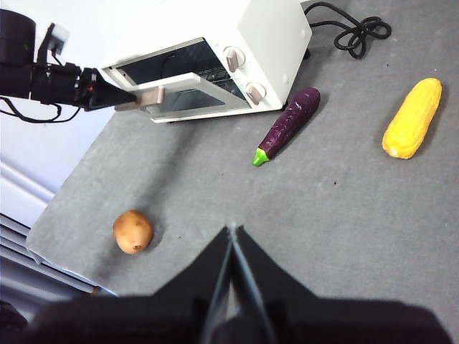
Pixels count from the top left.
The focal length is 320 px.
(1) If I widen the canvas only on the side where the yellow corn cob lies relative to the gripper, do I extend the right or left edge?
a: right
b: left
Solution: a
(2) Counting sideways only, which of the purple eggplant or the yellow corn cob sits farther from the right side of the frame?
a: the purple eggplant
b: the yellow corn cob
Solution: a
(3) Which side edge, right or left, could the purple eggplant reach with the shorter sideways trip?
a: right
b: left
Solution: a
